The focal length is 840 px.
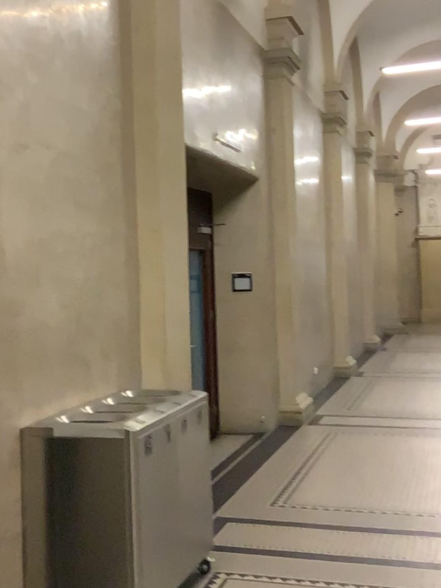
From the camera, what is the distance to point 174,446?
4.47 meters

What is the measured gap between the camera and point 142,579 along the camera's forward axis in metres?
3.96

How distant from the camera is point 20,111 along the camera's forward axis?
4.03 metres

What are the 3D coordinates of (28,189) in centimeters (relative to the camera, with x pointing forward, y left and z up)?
(409, 95, 51)

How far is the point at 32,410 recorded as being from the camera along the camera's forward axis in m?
4.16

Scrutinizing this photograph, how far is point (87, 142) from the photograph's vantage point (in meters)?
4.80

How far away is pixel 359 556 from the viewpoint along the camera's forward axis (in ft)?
16.2

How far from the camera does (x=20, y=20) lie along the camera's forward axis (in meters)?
4.04

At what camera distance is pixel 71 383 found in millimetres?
4577

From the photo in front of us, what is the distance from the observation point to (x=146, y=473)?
4.00m
